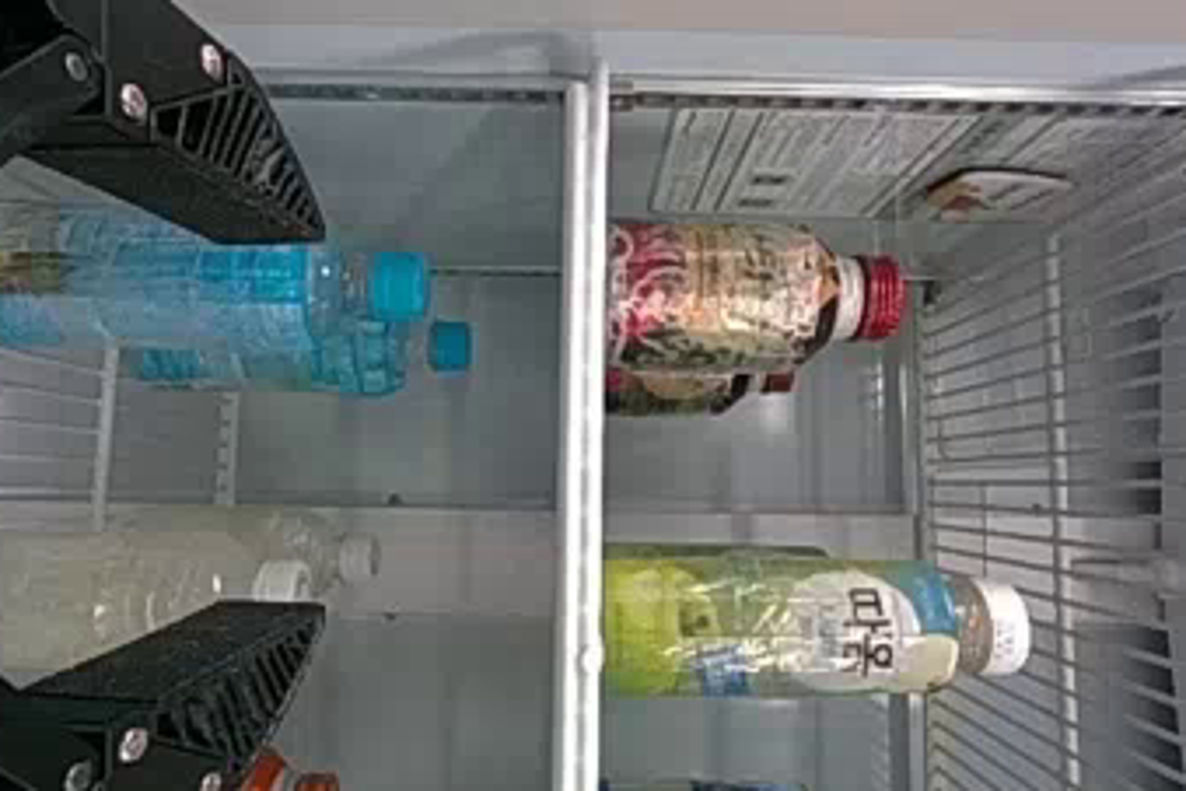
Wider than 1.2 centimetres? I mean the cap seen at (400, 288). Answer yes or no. yes
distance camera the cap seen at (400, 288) 32.9 centimetres
